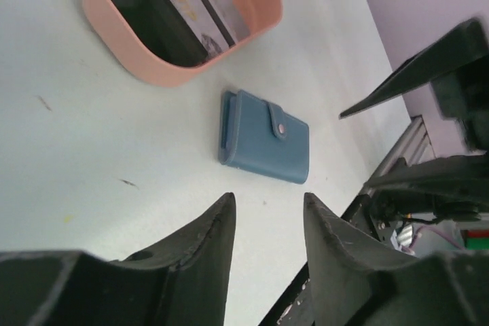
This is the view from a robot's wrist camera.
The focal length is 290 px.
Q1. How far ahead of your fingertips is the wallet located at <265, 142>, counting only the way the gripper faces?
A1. 11.7 centimetres.

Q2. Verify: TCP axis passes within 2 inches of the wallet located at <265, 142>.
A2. Nope.

